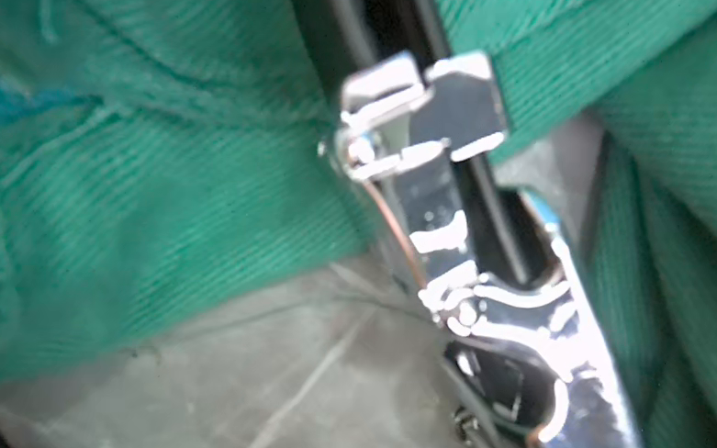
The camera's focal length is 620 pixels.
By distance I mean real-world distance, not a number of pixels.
Q1. dist the point at x=107, y=426 to the point at x=698, y=198? Tell me briefly.
A1. Looks like 10.3 centimeters.

Q2. Any idea how far the point at x=497, y=42 is from the point at x=542, y=356? Answer in a sentence.
A2. That's roughly 4.0 centimeters.

Q3. Give me the range from the camera to the point at x=535, y=235. Tell me briefly.
A3. Looks like 6.7 centimeters.

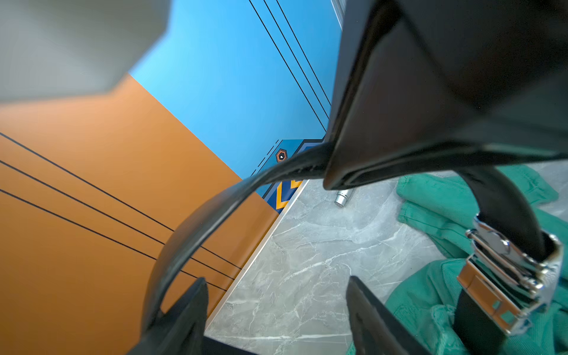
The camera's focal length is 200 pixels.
Q4. dist the point at x=276, y=169 to the point at x=222, y=29? Tell me briefly.
A4. Looks like 52.9 centimeters.

Q5. Any idea how far the point at x=190, y=252 is from the point at x=247, y=326? Answer in a sentence.
A5. That's roughly 53.4 centimeters.

Q6. Give me the range from the camera to the point at x=457, y=263. Tell me briefly.
A6. Looks like 27.3 centimeters.

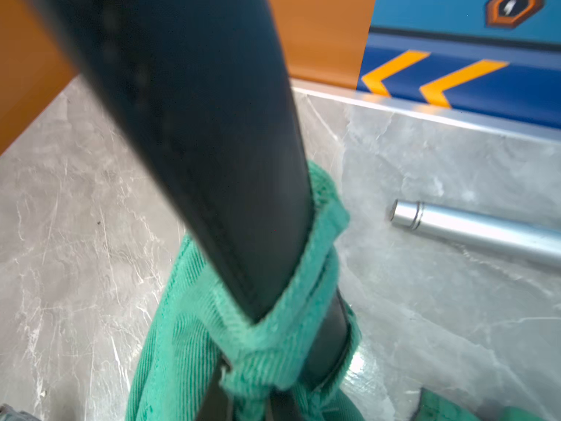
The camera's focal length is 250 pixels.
Q7. dist the point at x=355, y=311 to the point at x=457, y=92? Tell me briefly.
A7. Looks like 32.2 centimeters.

Q8. Any idea how far the point at x=244, y=414 is from the point at x=370, y=324? Answer in a sentence.
A8. That's roughly 23.8 centimeters.

Q9. Give me the range from the camera to the point at x=370, y=324. Tell me briefly.
A9. Looks like 26.9 centimeters.

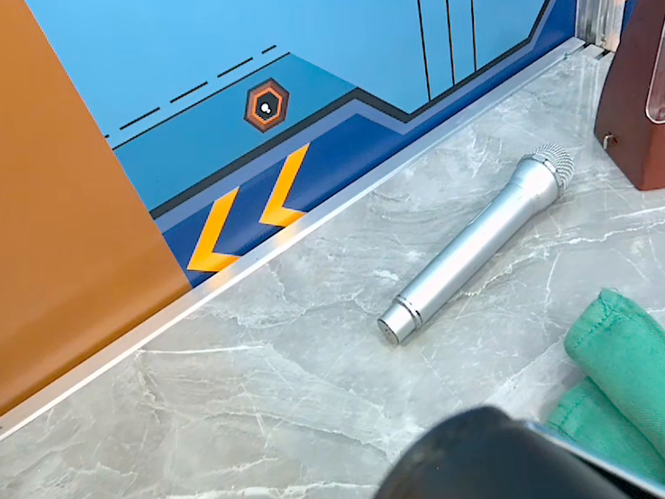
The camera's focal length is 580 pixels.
Q10. dist the point at x=372, y=239 to the point at x=327, y=45? Tell me briefly.
A10. Looks like 17.5 centimeters.

Q11. Any idea how far the point at x=4, y=290 is from the point at x=198, y=423? Answer in a sentence.
A11. That's roughly 18.5 centimeters.

Q12. Give me the range from the camera to the point at x=372, y=239. Tell me briefly.
A12. Looks like 56.2 centimeters.

